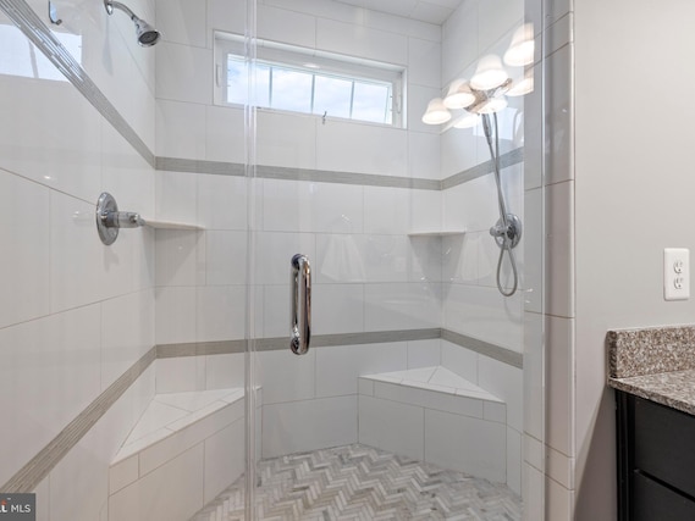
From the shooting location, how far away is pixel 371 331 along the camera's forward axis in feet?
5.73

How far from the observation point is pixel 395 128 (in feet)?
5.92

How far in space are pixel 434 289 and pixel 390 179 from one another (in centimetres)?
62

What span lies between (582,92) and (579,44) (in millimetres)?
120

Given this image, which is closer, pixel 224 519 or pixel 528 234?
pixel 528 234

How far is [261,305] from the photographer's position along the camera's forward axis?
1488 mm

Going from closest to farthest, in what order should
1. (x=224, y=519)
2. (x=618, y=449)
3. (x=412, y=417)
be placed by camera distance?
(x=618, y=449), (x=224, y=519), (x=412, y=417)

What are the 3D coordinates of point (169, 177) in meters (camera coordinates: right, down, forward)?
(-0.81, -0.38, 1.55)

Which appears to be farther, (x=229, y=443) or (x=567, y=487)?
(x=229, y=443)

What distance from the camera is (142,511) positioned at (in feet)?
3.83

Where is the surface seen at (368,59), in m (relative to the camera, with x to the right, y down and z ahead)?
(0.10, -1.03, 1.76)

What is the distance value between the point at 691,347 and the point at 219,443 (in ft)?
5.27

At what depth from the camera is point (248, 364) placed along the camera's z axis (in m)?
1.48

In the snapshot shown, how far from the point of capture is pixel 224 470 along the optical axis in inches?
53.7

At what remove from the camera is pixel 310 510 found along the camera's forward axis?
1327 millimetres

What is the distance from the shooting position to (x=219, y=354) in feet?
5.04

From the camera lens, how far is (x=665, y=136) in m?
0.96

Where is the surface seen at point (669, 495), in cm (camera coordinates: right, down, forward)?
(70, 52, 77)

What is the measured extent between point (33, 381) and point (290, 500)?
1.04 meters

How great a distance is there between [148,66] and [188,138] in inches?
12.4

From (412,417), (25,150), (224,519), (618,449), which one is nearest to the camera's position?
(25,150)

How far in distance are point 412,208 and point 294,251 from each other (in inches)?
26.6
